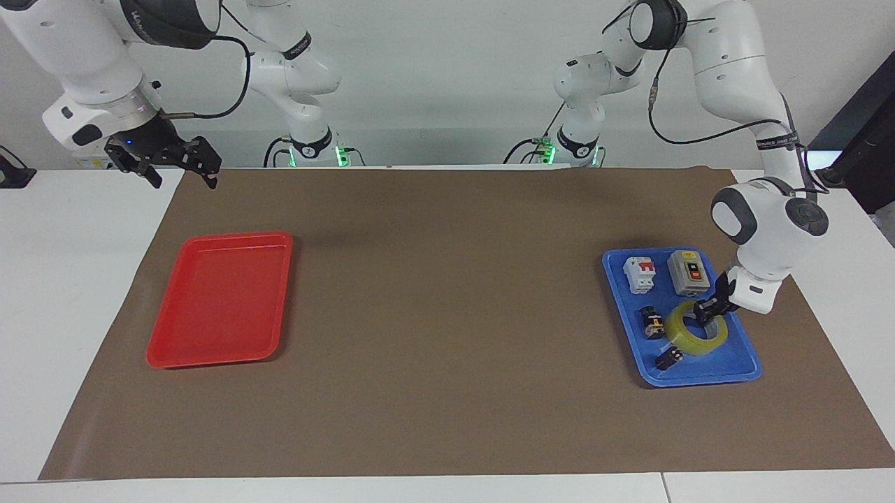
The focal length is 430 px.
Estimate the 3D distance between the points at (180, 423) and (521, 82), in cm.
158.3
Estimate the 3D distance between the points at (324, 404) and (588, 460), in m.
0.52
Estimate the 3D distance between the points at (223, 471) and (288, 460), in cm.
11.4
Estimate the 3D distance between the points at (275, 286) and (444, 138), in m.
1.19
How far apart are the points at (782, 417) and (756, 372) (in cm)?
9.3
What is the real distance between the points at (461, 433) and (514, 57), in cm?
137.6
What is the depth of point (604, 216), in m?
1.15
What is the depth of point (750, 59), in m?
0.72
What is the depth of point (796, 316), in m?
0.99
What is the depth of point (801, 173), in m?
0.78
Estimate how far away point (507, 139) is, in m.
1.95
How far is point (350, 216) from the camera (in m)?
1.14
